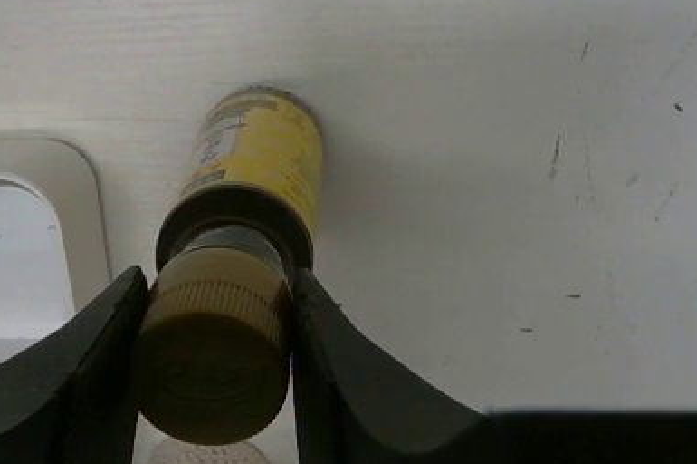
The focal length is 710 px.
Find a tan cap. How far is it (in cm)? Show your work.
Location: (210, 350)
Edge pixels: (208, 443), (214, 247)
Span in pixels = √((214 - 208)² + (443 - 247)²) = 196 px
Real span ≈ 3.6 cm
Distance from the camera = focal length · real span / span in pixels = 710 · 3.6 / 196 = 13.0 cm
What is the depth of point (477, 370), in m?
0.283
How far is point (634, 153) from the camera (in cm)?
24.7
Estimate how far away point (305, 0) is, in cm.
24.1
